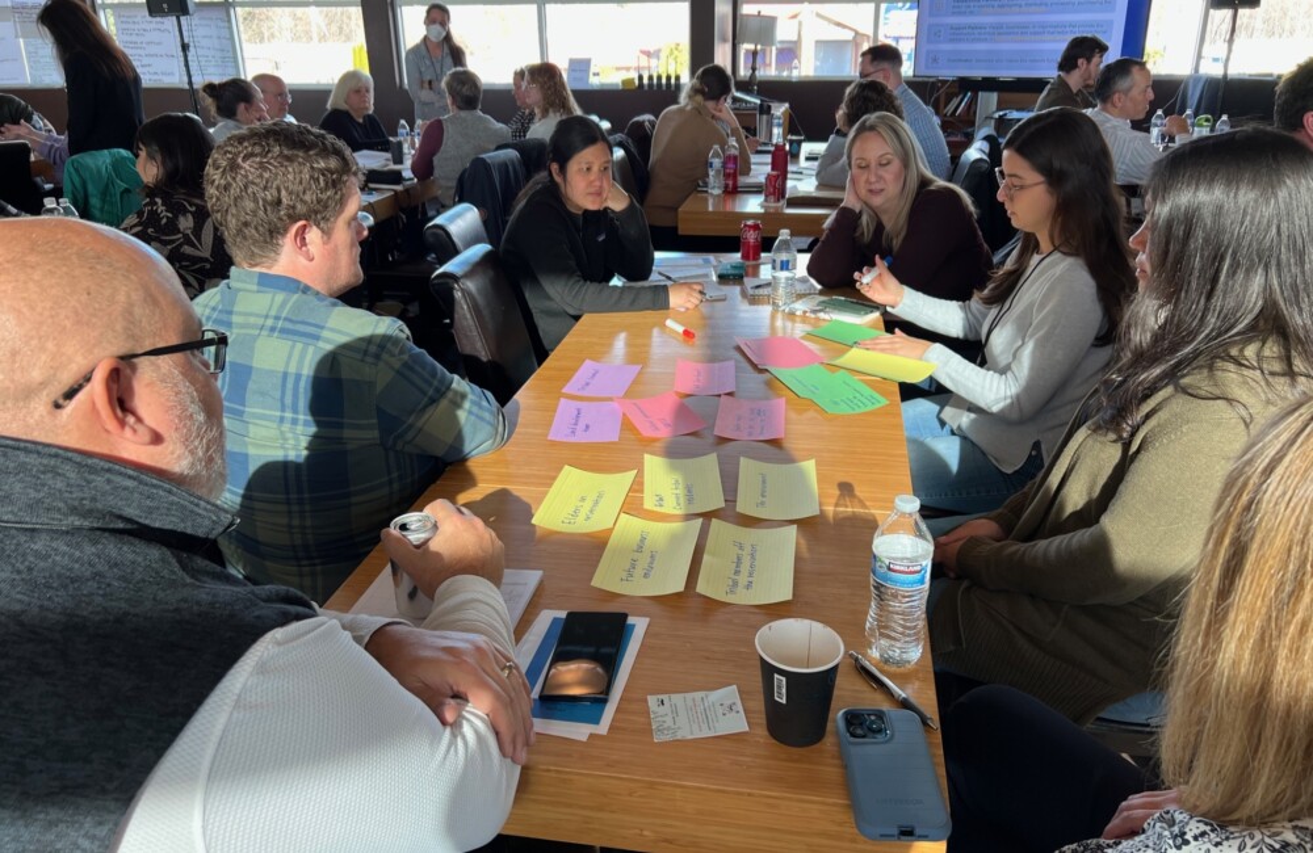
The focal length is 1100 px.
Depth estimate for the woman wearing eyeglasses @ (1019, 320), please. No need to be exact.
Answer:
1.88 m
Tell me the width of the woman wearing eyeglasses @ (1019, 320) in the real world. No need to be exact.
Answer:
0.45 m
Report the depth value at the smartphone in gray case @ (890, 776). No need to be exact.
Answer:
0.95 m
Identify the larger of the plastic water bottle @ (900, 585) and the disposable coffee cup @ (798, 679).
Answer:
the plastic water bottle
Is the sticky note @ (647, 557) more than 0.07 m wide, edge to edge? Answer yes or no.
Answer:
yes
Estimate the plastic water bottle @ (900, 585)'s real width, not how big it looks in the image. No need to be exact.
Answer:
0.06 m
